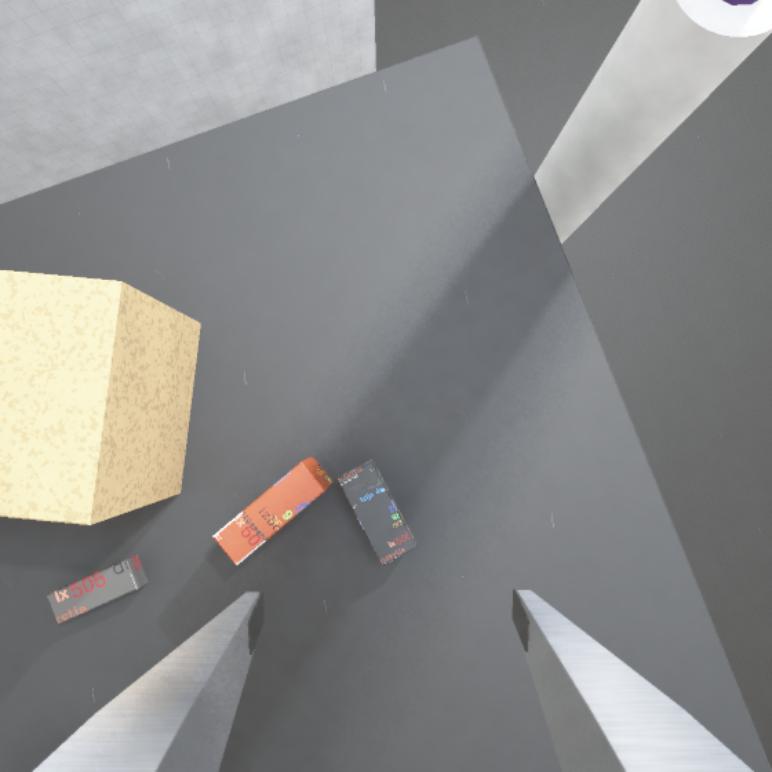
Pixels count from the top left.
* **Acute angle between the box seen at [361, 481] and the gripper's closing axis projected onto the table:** 63 degrees
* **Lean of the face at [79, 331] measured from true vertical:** 90 degrees
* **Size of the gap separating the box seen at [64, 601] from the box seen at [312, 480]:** 7 centimetres
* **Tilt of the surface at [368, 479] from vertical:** 89 degrees
